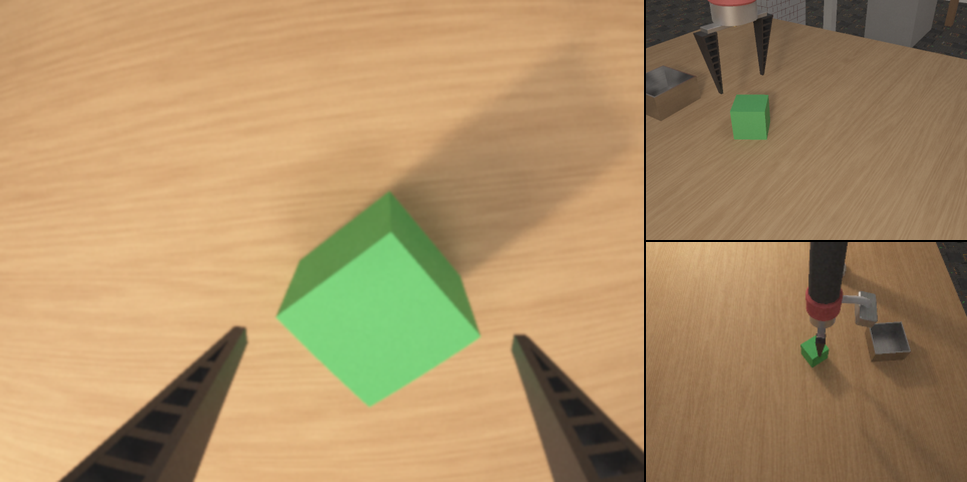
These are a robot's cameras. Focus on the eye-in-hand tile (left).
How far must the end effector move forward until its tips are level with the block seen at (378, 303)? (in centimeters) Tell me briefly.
Looking down the gripper's axis, the fingertips are behind the block seen at (378, 303) by 2.9cm.
